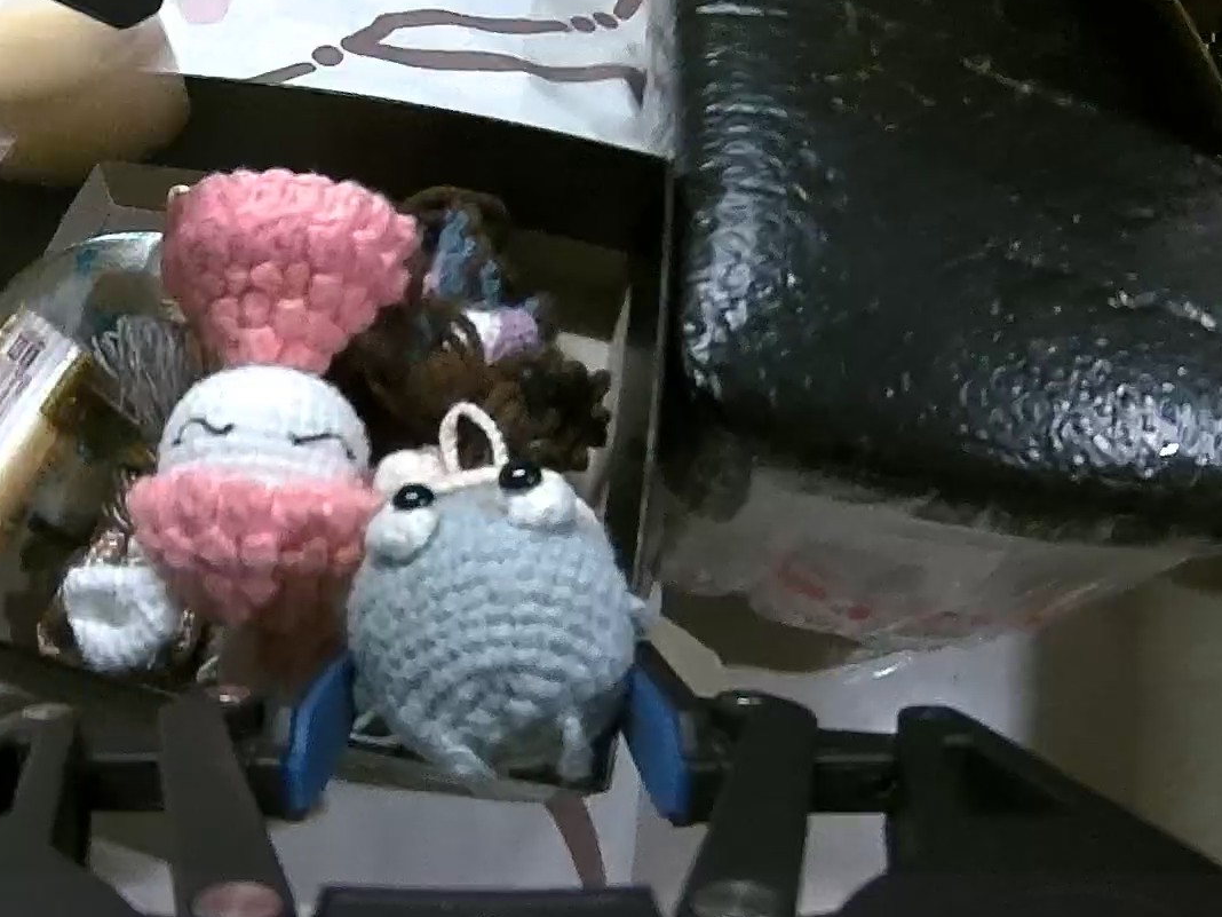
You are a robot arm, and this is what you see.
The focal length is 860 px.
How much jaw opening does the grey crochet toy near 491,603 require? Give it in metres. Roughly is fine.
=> 0.04 m.
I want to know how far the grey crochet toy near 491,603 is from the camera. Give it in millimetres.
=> 116 mm.
